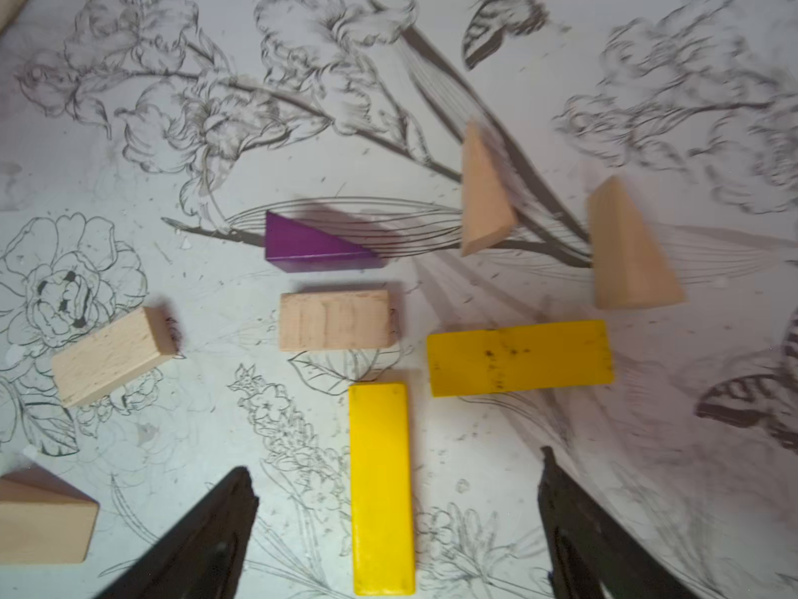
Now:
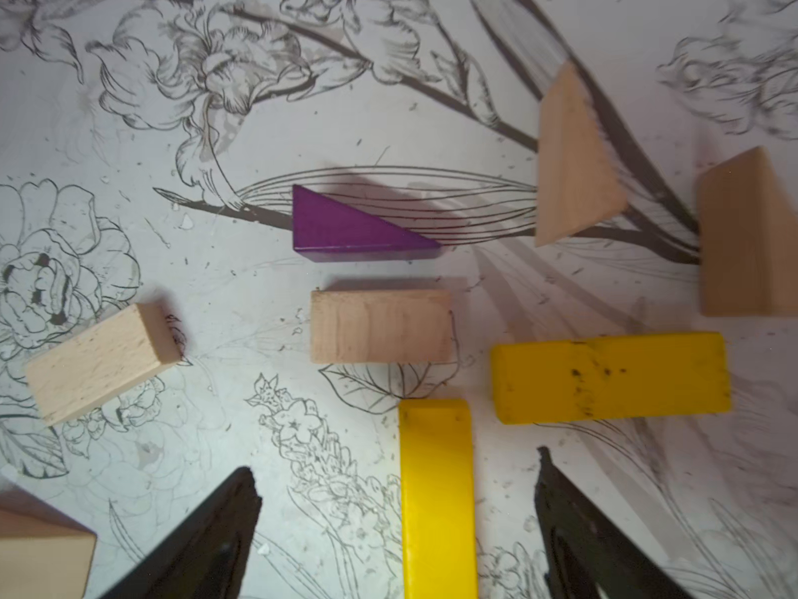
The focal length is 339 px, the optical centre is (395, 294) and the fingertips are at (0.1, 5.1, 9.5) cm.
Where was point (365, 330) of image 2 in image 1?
[323, 324]
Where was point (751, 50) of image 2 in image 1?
[624, 104]
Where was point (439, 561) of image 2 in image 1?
[380, 520]
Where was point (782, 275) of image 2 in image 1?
[636, 271]
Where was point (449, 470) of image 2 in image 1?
[389, 441]
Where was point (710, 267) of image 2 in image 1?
[598, 269]
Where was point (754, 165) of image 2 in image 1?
[613, 188]
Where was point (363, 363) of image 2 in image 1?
[321, 351]
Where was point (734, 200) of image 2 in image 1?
[604, 216]
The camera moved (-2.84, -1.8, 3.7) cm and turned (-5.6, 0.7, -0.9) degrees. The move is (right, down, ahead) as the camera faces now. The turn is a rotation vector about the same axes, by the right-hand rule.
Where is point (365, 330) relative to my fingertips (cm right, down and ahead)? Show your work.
In image 1: (323, 324)
Lens distortion: small
With the camera's turn undone = (323, 324) rotated by (5.6, -0.7, 0.9) degrees = (319, 290)
Disparity in x = 319 − 365 = -46 px
Pixels from centre = 319 − 395 = -76 px
Depth = (focal length × move right − pixels from centre × move ahead) / disparity = (339 × (-2.84) − (-76) × 3.7) / (-46) = (-962.76 − (-281.2)) / (-46) = -681.56 / (-46) = 14.8 cm
Right of the camera = (x − centre x) × depth / focal length = (365 − 395) × 14.8 / 339 = -1.3 cm
Down from the camera = (y − centre y) × depth / focal length = (330 − 294) × 14.8 / 339 = 1.6 cm
Offset = (right, down, depth) − fingertips = (-1.3, 1.6, 14.8) − (0.1, 5.1, 9.5) = (-1.4, -3.5, 5.3) cm
Is that point where the fingertips would close? no
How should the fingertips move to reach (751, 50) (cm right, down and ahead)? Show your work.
In image 1: (624, 104)
Lens distortion: small
With the camera's turn undone = (624, 104) rotated by (5.6, -0.7, 0.9) degrees = (635, 64)
Disparity in x = 635 − 751 = -116 px
Pixels from centre = 635 − 395 = 240 px
Depth = (focal length × move right − pixels from centre × move ahead) / disparity = (339 × (-2.84) − 240 × 3.7) / (-116) = (-962.76 − 888) / (-116) = -1850.76 / (-116) = 16.0 cm
Right of the camera ≈ 16.9 cm
Down from the camera ≈ -10.8 cm
Offset = (right, down, depth) − fingertips = (16.9, -10.8, 16.0) − (0.1, 5.1, 9.5) = (16.8, -15.9, 6.5) cm
Is that point where the fingertips would close? no
